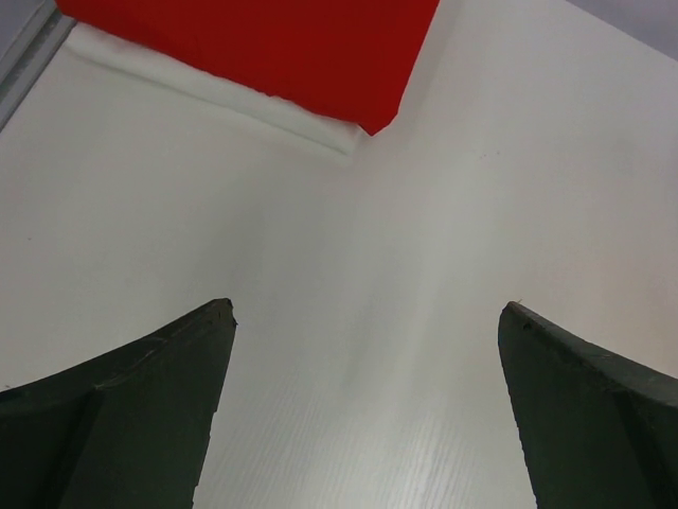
> Is the surface at (94, 305) nearer the camera than the surface at (658, 308) is?
Yes.
> is the surface at (583, 86) nearer to camera compared to the surface at (104, 117)
No.
> What's the 3D distance the surface at (658, 308) to the surface at (64, 126)?
~52.1 centimeters.
> How far do you reckon the surface at (583, 86) is from the surface at (212, 178)?
~37.0 centimeters.
